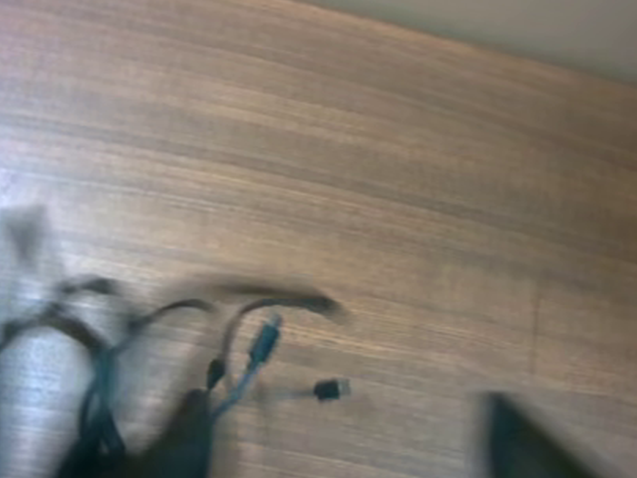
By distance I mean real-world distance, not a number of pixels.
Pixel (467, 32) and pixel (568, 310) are 34.5 centimeters apart.
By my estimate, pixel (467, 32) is 59.2 centimeters from the camera.
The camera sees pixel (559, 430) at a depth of 42.1 centimeters.
